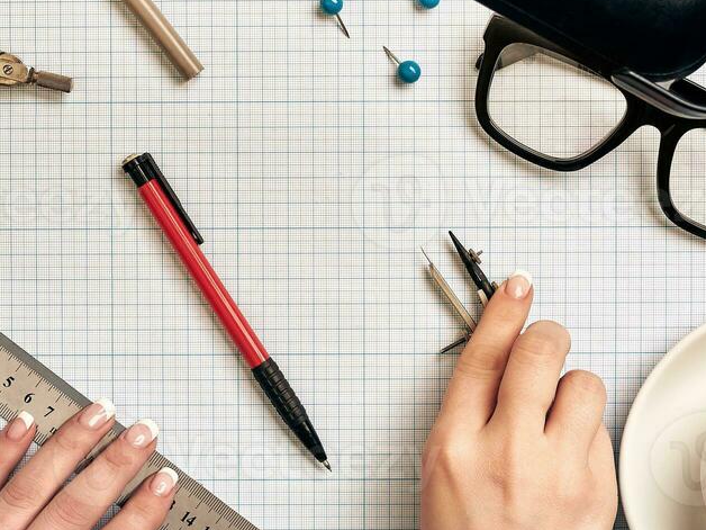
**The length of the red pen @ (219, 296) is what?
[A] 14.6 cm
[B] 9.1 cm**
[A]

**Distance of the red pen @ (219, 296) from the lens?
[A] 56.5 cm
[B] 33.3 cm**
[A]

**Find the depth of the grid pattern paper.
[A] 108.9 cm
[B] 57.5 cm
[C] 16.0 cm
[D] 30.3 cm**
[B]

